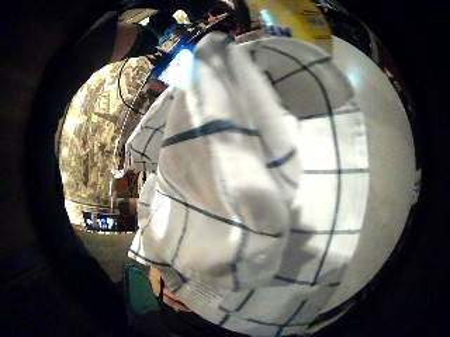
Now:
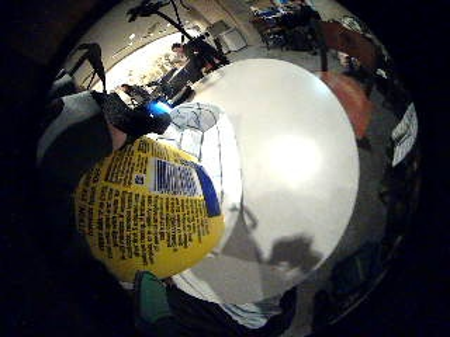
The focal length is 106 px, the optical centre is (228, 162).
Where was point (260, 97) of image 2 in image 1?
out of view
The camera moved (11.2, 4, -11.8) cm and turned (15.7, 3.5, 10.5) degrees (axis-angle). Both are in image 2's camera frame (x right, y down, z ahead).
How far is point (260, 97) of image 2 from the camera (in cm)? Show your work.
Same point in image 1: out of view, so can't triangulate
Estimated depth ≈ 18.1 cm
